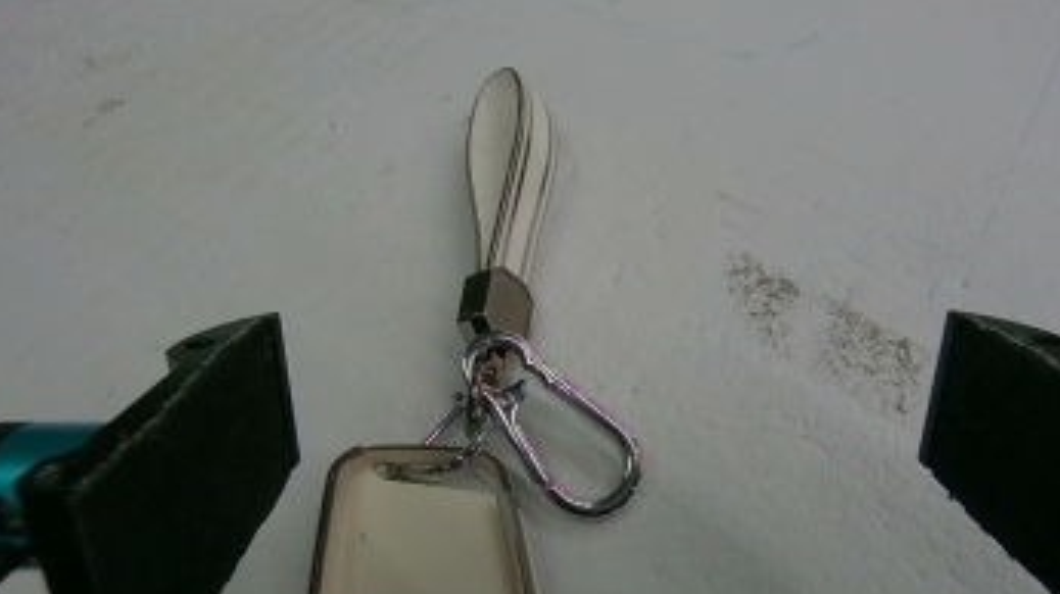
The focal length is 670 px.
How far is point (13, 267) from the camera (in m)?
0.183
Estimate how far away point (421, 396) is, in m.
0.154
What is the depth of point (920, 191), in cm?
18.8
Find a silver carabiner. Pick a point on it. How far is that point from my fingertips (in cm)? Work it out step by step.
Where the fingertips would meet: at (588, 350), depth: about 11.2 cm
Silver carabiner: at (500, 399), depth: about 13.9 cm
Ahead = object depth - fingertip depth = 13.9 - 11.2 = 2.7 cm
Right of the fingertips: about -1.6 cm
Down from the fingertips: about 1.2 cm
Distance = sqrt(ahead^2 + right^2 + down^2) = sqrt(2.7^2 + (-1.6)^2 + 1.2^2) = 3.4 cm
